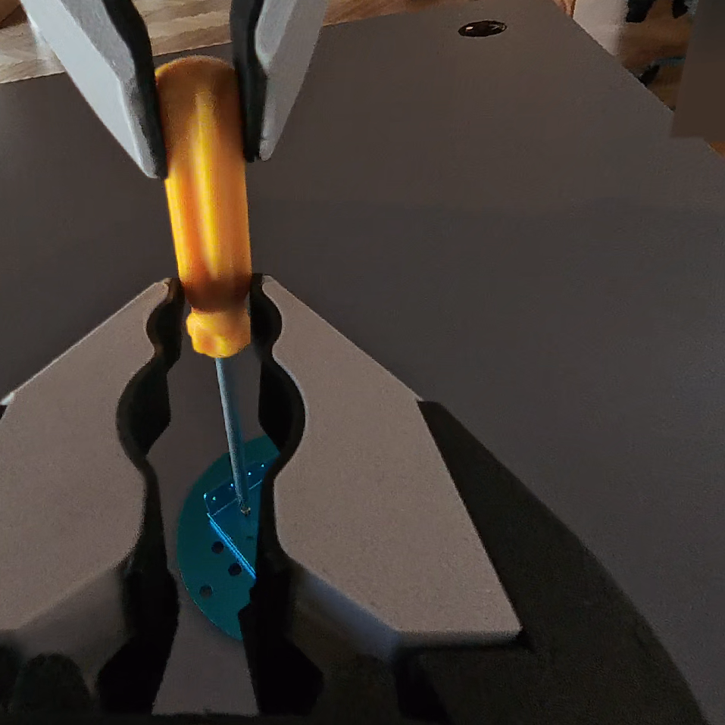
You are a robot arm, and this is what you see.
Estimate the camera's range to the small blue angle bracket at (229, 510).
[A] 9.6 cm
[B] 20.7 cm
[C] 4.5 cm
[B]
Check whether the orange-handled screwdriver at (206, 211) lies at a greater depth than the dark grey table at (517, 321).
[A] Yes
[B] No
[B]
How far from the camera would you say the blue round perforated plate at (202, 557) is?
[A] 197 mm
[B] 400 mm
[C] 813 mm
[A]
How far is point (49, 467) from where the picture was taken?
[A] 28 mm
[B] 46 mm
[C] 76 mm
[C]
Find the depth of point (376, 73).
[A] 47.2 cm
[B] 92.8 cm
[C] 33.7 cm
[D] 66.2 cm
[A]
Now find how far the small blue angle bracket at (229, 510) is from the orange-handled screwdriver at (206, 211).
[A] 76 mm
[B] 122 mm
[B]
